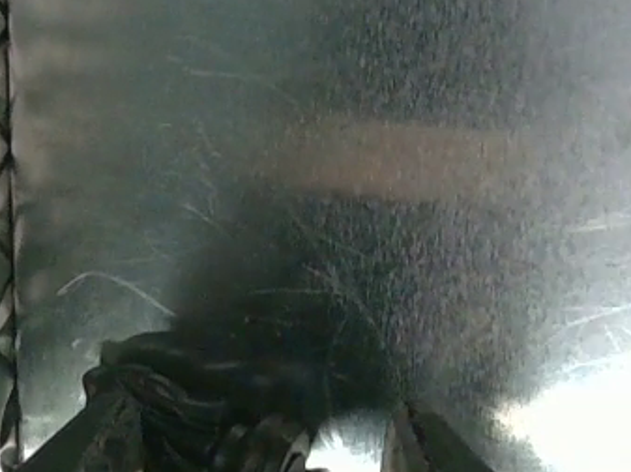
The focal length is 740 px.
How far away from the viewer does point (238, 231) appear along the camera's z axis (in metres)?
0.10

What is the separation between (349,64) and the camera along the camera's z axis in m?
0.09

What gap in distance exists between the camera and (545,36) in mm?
90

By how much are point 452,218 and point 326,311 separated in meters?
0.02

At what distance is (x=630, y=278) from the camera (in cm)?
9.6

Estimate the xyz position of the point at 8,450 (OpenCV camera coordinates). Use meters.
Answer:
(-0.046, 0.032, 0.108)

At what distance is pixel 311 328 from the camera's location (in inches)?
4.02

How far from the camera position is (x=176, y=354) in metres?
0.10

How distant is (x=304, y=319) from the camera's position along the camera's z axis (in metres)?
0.10

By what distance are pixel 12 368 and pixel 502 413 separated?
0.230ft

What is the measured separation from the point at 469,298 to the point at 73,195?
5.6 centimetres

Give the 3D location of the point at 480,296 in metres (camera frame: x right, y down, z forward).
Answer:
(0.021, 0.008, 0.099)

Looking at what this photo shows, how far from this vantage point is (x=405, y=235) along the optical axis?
9.8 cm

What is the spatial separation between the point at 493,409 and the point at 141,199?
0.182ft

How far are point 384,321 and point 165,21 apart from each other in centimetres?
5.0

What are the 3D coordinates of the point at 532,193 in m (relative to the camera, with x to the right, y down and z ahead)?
(0.027, -0.005, 0.095)

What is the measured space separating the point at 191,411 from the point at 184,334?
11 millimetres

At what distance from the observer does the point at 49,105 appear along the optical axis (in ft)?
0.32
